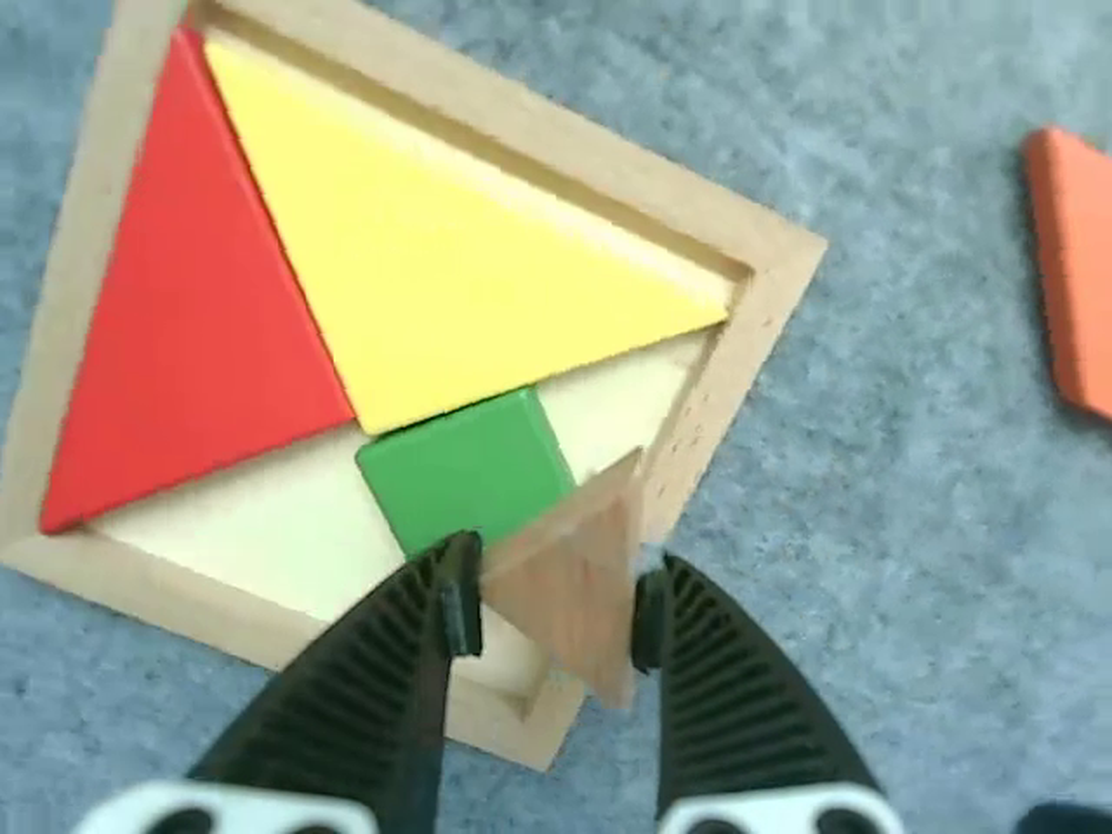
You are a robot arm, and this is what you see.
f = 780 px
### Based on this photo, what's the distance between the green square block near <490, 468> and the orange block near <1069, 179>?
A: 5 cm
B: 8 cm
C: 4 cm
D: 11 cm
D

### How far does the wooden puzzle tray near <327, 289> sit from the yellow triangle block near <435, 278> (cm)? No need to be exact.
2 cm

